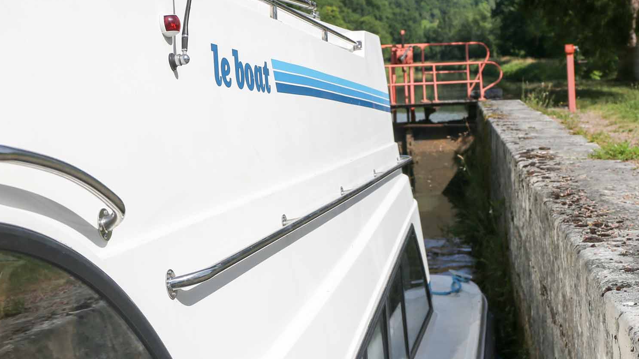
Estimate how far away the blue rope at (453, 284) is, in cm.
630.9
